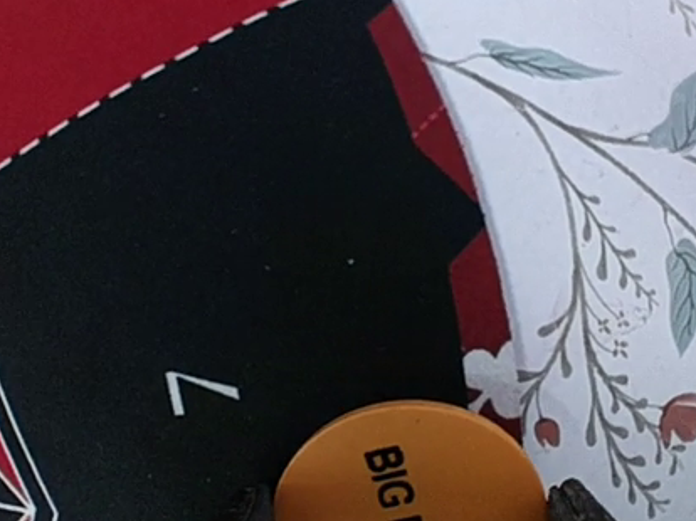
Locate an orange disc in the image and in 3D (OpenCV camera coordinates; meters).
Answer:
[409,511], at (0.010, 0.044, 0.094)

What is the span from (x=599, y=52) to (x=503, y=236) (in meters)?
0.04

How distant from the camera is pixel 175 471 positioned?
0.10 meters

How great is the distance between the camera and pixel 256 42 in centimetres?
10.4

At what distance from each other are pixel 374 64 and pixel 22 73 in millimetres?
75

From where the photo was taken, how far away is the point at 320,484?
9.5 centimetres

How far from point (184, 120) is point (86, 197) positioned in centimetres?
2.4

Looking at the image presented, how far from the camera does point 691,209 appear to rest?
0.337ft

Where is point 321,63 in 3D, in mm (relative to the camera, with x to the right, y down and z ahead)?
(-5, -37, 103)

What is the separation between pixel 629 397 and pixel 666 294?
0.072 feet

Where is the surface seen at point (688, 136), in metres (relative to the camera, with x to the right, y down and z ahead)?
(0.071, -0.025, 0.103)

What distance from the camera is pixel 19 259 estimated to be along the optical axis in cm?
10.3

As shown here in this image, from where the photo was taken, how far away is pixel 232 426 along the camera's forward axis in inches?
3.96

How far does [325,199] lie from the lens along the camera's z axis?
0.335ft

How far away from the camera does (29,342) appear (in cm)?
10.2
